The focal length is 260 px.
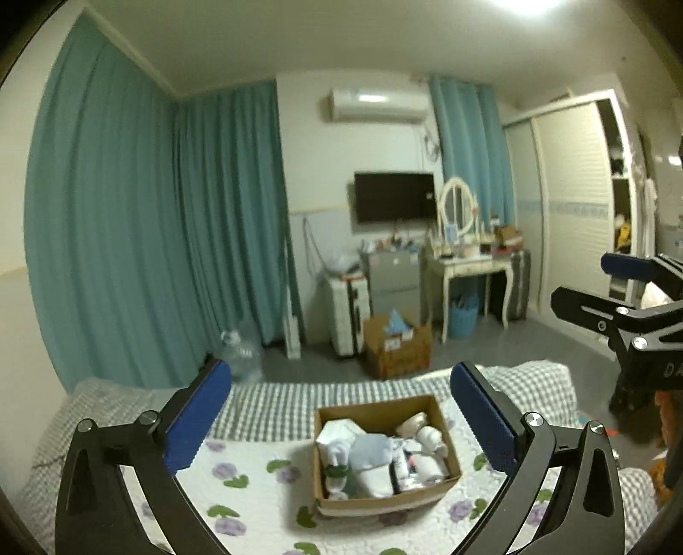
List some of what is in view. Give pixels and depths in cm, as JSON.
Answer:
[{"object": "cream cloth roll", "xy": [409, 425], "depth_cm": 42.2}, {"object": "dressing table", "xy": [465, 273], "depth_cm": 193.6}, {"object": "white floral quilt", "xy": [255, 495], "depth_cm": 33.4}, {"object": "floor cardboard box", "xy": [396, 349], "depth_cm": 165.4}, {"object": "grey checked sheet", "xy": [278, 405], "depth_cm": 57.8}]

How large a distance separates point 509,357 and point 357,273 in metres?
1.36

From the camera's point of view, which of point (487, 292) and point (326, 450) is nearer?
point (326, 450)

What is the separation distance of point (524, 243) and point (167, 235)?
127.47 inches

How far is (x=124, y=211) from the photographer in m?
1.08

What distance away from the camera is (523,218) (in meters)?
2.14

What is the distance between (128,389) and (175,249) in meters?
1.42

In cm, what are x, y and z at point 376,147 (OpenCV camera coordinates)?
(32.6, -120.3, 204.0)

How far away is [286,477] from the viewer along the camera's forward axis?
391 millimetres

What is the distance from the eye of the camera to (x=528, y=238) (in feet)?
6.96

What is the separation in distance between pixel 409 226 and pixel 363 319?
0.93 m

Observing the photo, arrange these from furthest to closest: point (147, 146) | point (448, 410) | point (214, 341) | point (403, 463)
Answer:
1. point (214, 341)
2. point (147, 146)
3. point (448, 410)
4. point (403, 463)

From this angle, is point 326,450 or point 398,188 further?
point 398,188

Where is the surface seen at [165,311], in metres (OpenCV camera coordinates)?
(-1.182, 0.170, 1.514)

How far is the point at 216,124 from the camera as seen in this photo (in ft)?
6.02

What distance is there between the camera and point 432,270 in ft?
7.23

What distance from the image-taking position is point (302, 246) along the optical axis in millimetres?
2170

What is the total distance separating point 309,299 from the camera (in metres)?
2.26
